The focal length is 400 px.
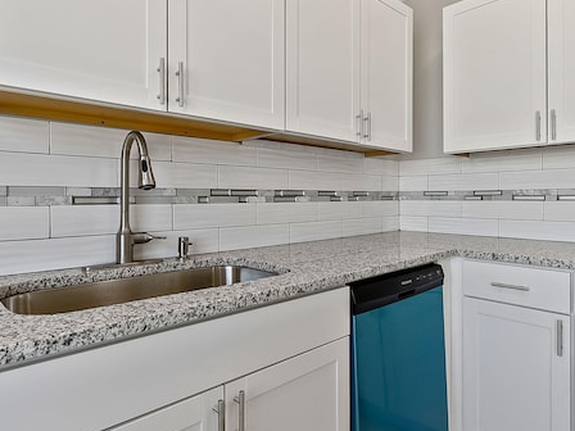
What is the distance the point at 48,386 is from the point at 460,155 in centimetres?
228

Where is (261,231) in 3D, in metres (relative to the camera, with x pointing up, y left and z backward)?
(-0.07, 0.12, -1.84)

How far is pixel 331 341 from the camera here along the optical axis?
1.22 metres

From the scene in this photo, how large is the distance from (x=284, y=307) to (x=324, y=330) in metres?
0.18

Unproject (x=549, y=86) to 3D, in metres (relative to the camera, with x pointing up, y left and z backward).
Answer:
(0.59, -1.19, -1.80)

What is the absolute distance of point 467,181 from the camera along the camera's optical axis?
235cm

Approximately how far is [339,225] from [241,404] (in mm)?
1371

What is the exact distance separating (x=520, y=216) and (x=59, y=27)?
2227 mm

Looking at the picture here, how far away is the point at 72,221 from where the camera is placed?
129 cm

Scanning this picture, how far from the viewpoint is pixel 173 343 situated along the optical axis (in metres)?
0.86

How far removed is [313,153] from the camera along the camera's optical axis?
81.4 inches

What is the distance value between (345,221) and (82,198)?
54.8 inches

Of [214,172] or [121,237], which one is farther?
[214,172]

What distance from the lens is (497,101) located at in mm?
1980

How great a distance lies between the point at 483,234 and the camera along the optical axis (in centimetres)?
229

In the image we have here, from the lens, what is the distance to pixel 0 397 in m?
0.66

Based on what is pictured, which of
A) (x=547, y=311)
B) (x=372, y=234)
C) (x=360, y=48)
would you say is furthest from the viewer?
(x=372, y=234)

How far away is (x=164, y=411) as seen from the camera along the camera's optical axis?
0.85m

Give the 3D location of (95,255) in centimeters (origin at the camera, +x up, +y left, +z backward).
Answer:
(-14, 65, -135)

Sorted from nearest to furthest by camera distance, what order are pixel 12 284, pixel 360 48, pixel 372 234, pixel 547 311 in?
pixel 12 284 → pixel 547 311 → pixel 360 48 → pixel 372 234

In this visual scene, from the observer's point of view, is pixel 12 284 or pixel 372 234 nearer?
pixel 12 284

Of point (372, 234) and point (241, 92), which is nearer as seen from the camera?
point (241, 92)

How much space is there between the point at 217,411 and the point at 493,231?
6.20 ft
